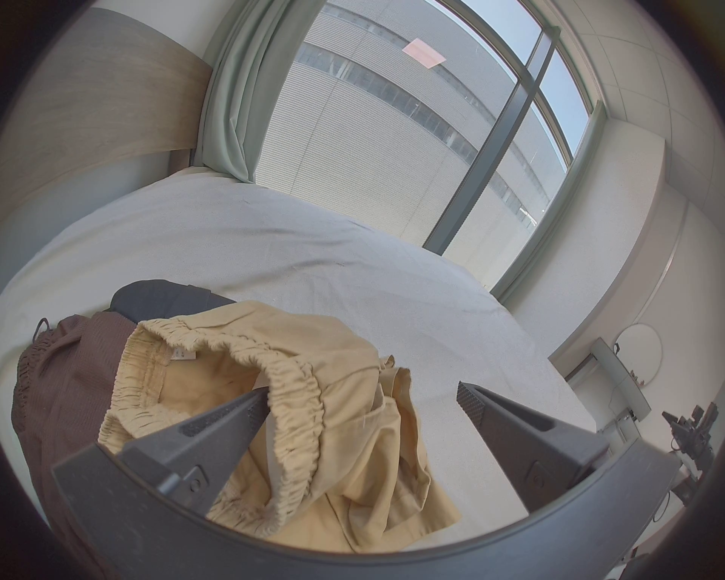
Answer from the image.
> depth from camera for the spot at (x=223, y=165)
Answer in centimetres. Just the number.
64.7
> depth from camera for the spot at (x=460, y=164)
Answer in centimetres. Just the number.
113.8
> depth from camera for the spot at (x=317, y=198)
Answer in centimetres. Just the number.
105.4
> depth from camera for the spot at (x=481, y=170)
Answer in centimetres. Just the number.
108.7
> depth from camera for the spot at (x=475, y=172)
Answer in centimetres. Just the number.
112.2
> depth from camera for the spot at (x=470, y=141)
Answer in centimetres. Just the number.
104.0
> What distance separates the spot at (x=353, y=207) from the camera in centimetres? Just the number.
115.7
